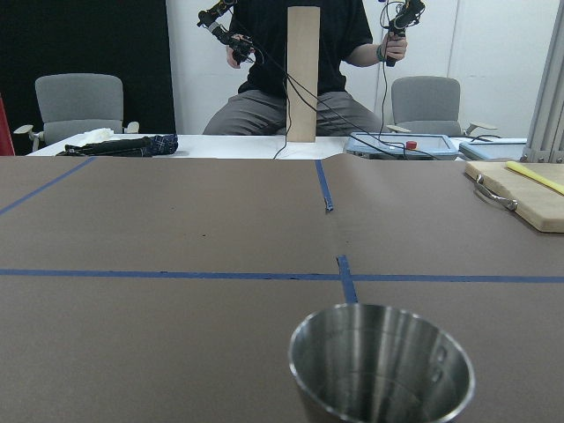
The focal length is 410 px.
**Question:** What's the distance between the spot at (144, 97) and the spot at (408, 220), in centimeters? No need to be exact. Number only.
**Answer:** 222

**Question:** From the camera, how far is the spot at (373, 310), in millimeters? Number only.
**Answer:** 130

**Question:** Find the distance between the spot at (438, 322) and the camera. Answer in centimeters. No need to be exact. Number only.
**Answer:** 31

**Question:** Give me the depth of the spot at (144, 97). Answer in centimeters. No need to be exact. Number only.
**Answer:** 237

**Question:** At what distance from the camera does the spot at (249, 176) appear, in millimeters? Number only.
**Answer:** 644

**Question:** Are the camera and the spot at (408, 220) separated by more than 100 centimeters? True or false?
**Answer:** false

